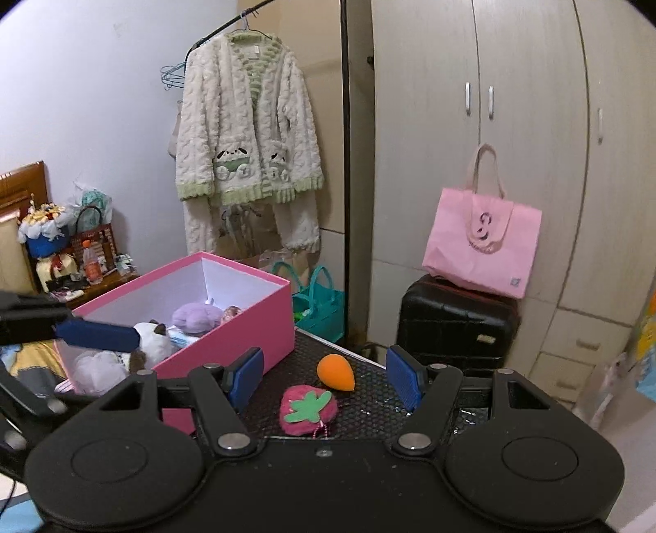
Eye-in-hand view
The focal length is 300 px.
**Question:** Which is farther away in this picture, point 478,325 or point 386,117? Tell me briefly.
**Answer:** Farther: point 386,117

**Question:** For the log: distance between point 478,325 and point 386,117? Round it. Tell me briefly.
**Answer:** Just about 0.70 m.

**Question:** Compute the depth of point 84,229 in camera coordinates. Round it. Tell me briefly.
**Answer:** About 1.01 m.

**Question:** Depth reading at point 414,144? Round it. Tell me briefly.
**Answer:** The camera is 0.87 m from point 414,144.

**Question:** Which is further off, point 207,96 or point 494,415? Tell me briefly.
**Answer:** Point 207,96, by depth.

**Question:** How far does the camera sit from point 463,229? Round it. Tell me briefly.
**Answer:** 0.79 m from the camera.

